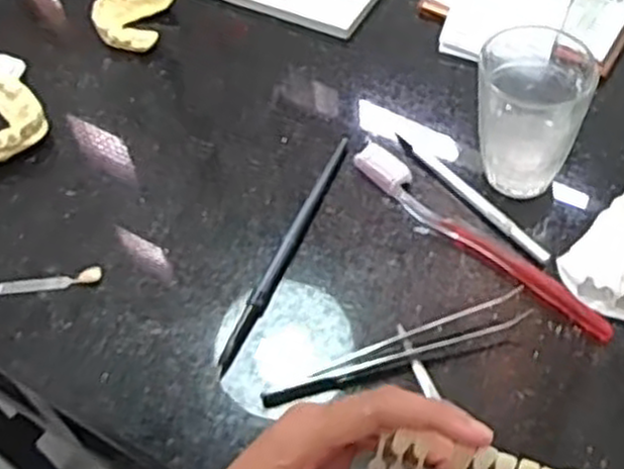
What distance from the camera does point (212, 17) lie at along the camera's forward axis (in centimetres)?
58.7

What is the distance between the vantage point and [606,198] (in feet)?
1.553

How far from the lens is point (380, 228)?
0.472 metres

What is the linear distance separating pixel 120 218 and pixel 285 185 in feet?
0.324

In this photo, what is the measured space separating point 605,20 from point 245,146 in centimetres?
28.2

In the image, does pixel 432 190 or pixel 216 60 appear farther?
pixel 216 60

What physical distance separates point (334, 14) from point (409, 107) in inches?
4.05

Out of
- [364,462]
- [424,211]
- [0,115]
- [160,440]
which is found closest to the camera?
[364,462]

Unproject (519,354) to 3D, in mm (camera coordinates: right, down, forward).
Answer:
(113, 65, 417)

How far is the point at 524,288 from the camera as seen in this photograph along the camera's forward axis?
43.3 cm

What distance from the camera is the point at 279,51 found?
0.564 meters

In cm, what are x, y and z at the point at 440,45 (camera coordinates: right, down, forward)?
(9.3, -13.7, 54.9)

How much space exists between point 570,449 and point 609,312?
7.9cm

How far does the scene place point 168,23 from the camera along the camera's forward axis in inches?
23.29

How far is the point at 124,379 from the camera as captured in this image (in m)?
0.432

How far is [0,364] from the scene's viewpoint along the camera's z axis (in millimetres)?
444

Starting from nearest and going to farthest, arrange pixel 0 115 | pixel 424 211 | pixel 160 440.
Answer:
pixel 160 440 → pixel 424 211 → pixel 0 115

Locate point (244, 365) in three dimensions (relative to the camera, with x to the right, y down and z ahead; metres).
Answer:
(-0.033, 0.068, 0.431)

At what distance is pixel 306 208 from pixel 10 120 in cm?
20.5

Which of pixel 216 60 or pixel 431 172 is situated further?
pixel 216 60

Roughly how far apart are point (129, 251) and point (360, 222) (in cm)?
13.4

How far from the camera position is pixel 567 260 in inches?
17.12
